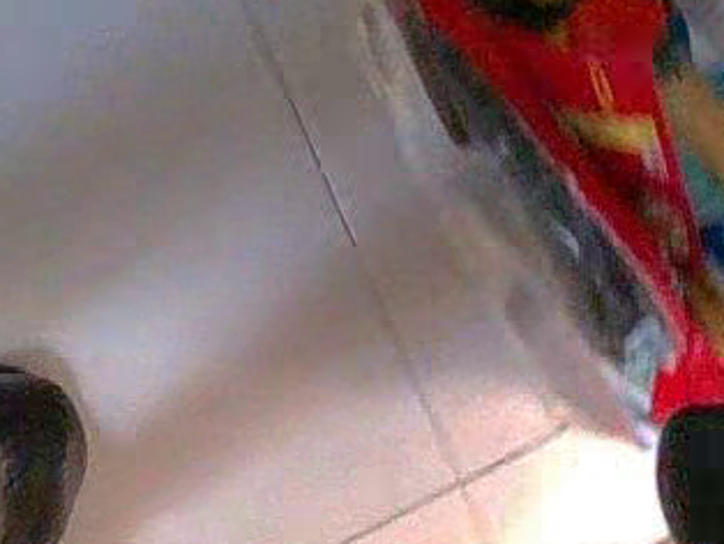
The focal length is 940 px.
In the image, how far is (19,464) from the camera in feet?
0.263

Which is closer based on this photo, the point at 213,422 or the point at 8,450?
the point at 8,450

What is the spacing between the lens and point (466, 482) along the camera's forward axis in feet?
2.180

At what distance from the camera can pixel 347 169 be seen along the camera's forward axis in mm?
622

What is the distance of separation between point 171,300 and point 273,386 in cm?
9.0

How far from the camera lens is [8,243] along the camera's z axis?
1.885ft

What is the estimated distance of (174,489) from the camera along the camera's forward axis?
2.023ft

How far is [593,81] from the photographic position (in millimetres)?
401

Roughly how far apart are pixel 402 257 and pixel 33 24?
0.910ft

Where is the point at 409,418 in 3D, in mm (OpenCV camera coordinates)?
(32, 103, 653)

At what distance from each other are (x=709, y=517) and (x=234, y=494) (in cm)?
56.2

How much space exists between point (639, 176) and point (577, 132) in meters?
0.032

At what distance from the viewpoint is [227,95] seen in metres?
0.600

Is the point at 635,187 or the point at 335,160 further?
the point at 335,160

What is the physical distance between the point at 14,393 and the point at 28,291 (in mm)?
527

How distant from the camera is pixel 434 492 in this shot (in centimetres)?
66.0

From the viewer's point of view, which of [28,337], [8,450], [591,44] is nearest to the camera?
[8,450]

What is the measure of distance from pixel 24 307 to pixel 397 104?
0.274m

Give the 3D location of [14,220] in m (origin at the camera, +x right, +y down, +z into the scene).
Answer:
(-0.218, -0.033, 0.575)

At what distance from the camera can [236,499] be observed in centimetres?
62.8

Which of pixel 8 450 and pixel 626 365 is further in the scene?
pixel 626 365

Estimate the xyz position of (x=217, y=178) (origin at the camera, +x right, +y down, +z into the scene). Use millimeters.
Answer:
(-94, -60, 605)

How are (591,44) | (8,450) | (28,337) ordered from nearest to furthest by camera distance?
(8,450) → (591,44) → (28,337)
